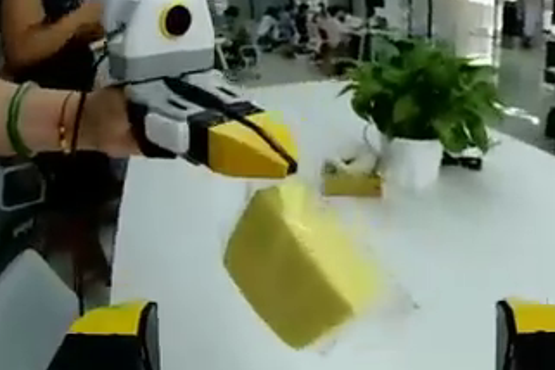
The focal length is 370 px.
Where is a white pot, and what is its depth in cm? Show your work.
Location: (412, 161)
Opposite edges: (382, 165), (440, 165)
Apparent span = 440 - 382 = 58 px
Actual span ≈ 13.4 cm
Distance from the camera = focal length · actual span / apparent span = 370 · 13.4 / 58 = 85.5 cm
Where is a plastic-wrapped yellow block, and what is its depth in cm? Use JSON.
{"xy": [296, 265], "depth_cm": 18.7}
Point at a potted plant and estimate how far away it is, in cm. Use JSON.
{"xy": [431, 101], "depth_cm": 72.2}
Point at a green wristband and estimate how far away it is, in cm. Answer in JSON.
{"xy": [19, 147], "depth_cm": 25.5}
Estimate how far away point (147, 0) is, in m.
0.21
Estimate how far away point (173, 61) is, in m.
0.24
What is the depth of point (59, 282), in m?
0.37
